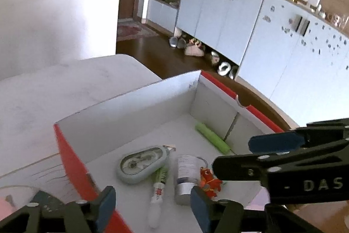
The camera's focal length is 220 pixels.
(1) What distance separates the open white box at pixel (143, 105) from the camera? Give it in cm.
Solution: Seen from the camera, the open white box at pixel (143, 105) lies at a depth of 35.6cm.
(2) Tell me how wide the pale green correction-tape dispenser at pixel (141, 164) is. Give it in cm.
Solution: The width of the pale green correction-tape dispenser at pixel (141, 164) is 4.3cm.
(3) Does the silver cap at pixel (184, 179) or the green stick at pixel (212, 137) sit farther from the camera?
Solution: For the silver cap at pixel (184, 179) versus the green stick at pixel (212, 137), the deeper object is the green stick.
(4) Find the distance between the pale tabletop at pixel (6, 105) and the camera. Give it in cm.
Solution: From the lens, the pale tabletop at pixel (6, 105) is about 40.2cm away.
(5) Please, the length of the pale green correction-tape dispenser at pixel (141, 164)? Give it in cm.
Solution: The overall length of the pale green correction-tape dispenser at pixel (141, 164) works out to 8.1cm.
